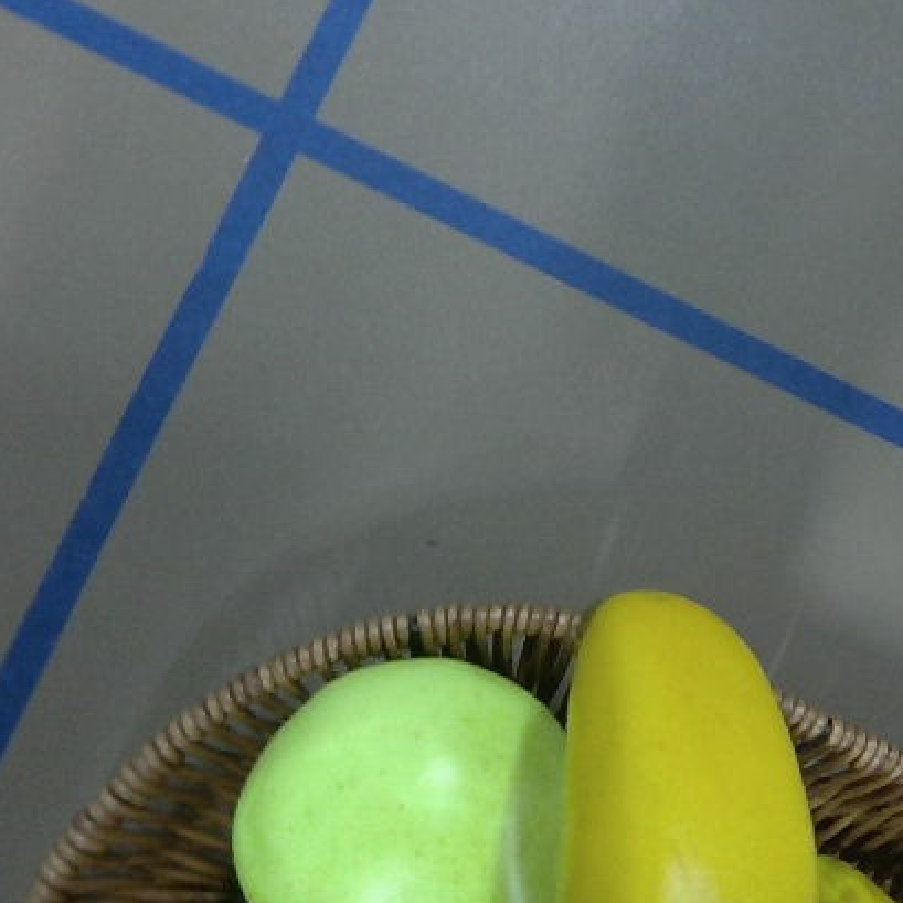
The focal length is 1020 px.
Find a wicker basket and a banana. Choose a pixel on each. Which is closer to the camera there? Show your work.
Wicker basket: at (137, 873), depth ≈ 24.1 cm
Banana: at (687, 822), depth ≈ 14.2 cm
Compare the depths: 14.2 < 24.1
Closer to the camera: banana
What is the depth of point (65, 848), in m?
0.225
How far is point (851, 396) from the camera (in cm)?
29.6
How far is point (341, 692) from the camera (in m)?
0.222
